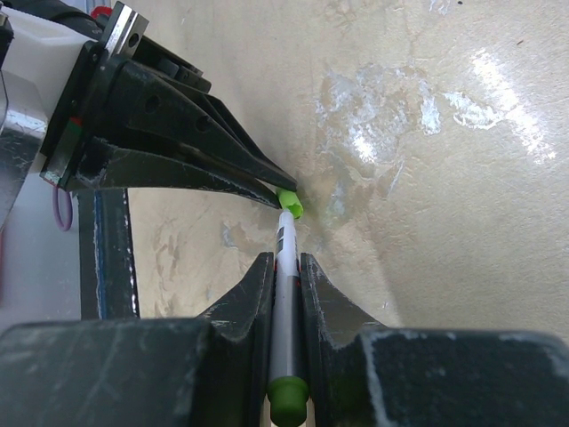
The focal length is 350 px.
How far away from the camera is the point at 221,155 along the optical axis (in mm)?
186

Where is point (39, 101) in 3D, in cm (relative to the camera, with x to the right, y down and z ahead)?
(-7.1, -3.3, 9.7)

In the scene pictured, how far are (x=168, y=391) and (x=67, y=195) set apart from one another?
0.553 metres

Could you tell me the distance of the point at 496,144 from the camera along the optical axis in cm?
16.5

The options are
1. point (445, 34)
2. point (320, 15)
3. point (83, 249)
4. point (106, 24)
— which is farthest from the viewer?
point (83, 249)

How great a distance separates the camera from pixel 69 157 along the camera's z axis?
5.56 inches

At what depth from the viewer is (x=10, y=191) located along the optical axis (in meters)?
0.094

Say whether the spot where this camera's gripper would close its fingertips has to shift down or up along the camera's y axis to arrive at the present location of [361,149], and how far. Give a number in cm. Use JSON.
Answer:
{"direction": "up", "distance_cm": 6.0}

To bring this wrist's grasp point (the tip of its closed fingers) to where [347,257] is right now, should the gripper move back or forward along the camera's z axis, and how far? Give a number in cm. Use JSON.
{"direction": "forward", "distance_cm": 5.7}

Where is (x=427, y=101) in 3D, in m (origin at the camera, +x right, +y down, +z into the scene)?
(0.074, -0.064, 0.190)

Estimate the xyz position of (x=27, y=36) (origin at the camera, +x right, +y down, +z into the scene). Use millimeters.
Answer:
(-84, -58, 110)

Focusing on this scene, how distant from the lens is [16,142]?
8.8 cm

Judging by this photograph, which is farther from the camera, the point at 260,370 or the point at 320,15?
the point at 320,15

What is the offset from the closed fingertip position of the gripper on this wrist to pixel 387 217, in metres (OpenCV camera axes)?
(0.055, -0.019, 0.045)

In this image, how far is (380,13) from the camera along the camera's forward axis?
0.713 feet

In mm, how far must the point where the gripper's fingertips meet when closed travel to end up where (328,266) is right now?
70

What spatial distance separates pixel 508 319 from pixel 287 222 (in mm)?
109

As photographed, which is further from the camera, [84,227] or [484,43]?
[84,227]

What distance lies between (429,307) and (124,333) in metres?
0.167

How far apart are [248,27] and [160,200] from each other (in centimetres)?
18.1

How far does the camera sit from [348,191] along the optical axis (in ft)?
0.698

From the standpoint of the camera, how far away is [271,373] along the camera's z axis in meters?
0.086

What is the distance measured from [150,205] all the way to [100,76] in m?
0.240

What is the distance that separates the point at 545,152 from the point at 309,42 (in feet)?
0.563

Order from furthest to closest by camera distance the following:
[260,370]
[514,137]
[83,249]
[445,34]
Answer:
1. [83,249]
2. [445,34]
3. [514,137]
4. [260,370]

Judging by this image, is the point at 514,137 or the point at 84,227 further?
the point at 84,227

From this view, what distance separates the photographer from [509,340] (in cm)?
3.4
